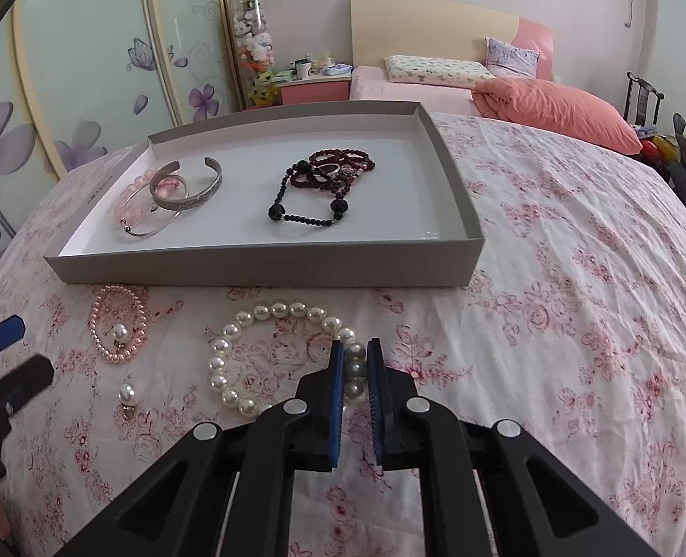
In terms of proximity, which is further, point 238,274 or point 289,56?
point 289,56

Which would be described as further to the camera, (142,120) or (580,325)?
(142,120)

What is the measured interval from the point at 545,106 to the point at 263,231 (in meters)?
1.109

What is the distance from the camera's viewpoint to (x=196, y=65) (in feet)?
4.051

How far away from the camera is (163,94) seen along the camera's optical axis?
1054mm

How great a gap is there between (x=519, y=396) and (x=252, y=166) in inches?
10.17

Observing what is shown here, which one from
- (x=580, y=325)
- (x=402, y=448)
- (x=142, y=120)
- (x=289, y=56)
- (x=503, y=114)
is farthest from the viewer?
(x=289, y=56)

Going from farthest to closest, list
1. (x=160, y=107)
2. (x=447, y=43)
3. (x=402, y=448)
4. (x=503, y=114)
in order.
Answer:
(x=447, y=43), (x=160, y=107), (x=503, y=114), (x=402, y=448)

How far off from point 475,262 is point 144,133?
1491 mm

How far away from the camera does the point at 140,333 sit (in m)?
0.138

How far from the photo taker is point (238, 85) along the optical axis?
178.0 centimetres

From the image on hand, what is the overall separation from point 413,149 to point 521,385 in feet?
0.691

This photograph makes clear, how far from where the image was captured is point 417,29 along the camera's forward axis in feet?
4.490

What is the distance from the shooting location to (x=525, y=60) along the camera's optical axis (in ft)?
4.214

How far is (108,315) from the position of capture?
15.1 cm

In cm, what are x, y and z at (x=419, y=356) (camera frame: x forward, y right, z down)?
(12.6, 3.4, 3.5)

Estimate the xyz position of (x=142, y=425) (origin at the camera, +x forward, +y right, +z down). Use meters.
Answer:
(0.107, -0.100, 0.073)

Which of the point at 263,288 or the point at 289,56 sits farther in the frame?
the point at 289,56

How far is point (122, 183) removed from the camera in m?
0.247

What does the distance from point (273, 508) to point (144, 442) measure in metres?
0.106

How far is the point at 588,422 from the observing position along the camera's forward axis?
0.090 meters

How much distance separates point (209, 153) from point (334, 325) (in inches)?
9.74

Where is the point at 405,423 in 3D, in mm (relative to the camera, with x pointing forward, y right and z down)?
(74, 17, 41)
